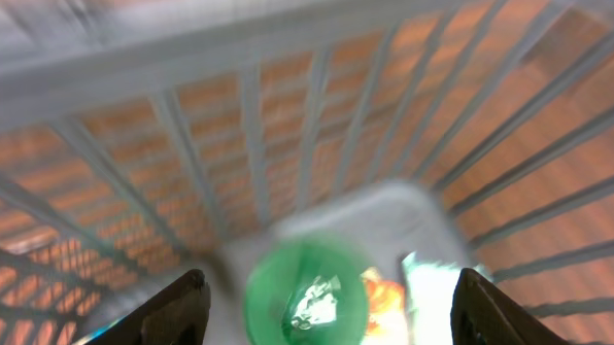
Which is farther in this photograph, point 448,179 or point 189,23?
point 448,179

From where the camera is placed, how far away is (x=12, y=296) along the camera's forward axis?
7.73 inches

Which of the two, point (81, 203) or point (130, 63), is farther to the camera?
point (81, 203)

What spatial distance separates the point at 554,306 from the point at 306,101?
0.873 ft

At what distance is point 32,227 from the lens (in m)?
0.17

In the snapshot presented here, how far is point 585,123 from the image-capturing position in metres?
0.21

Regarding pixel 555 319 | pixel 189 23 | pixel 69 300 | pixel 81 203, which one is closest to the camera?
pixel 189 23

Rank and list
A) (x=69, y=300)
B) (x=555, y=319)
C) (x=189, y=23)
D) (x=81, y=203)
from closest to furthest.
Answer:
(x=189, y=23), (x=81, y=203), (x=69, y=300), (x=555, y=319)

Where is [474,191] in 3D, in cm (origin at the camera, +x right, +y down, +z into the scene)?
(15.6, 1.7, 30.7)

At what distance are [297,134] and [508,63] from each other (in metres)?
0.15

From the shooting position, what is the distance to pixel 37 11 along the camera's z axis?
0.302ft

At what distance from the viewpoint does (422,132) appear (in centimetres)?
27.9

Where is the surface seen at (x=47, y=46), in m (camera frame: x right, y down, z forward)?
(-0.077, -0.038, 0.100)

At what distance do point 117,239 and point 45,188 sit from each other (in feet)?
0.25

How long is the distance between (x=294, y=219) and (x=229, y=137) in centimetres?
16.6

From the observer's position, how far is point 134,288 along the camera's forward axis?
11.29 inches

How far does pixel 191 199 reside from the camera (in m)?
0.21

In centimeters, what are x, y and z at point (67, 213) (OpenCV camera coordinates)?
(-12.2, 2.1, 17.2)

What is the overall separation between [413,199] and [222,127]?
24.7cm

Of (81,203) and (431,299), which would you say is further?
(431,299)

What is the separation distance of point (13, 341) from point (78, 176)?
0.14m

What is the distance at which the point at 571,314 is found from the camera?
0.26 meters

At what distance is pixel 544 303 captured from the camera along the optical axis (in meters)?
0.28
